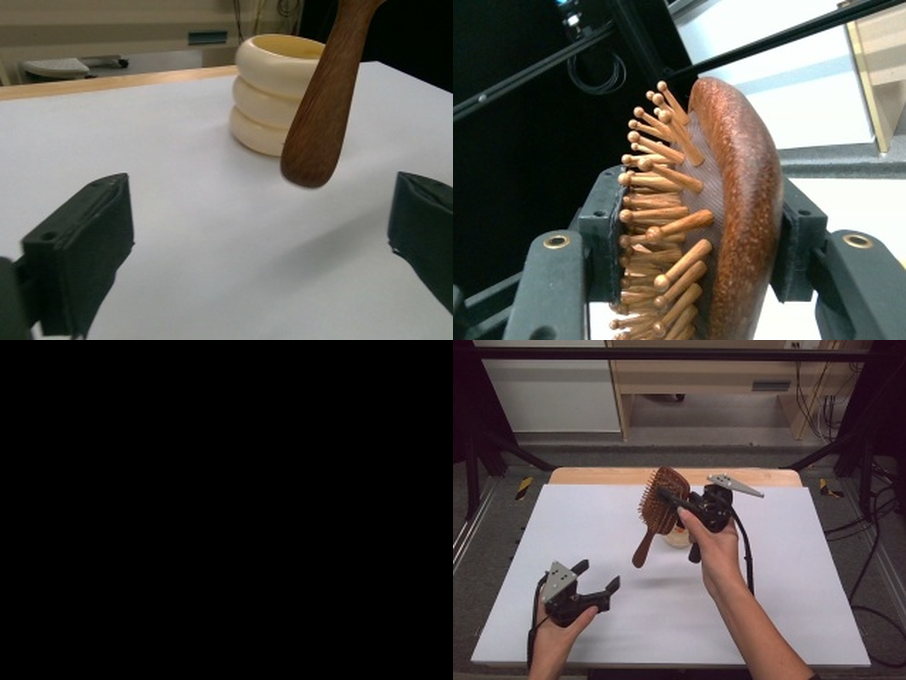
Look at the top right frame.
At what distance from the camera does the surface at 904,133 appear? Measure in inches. 56.2 inches
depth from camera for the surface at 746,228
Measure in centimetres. 6.8 centimetres
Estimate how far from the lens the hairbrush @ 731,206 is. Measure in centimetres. 7.1 centimetres
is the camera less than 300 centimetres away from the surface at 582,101 yes
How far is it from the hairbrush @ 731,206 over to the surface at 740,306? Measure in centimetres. 2.2 centimetres
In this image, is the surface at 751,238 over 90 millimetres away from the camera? no
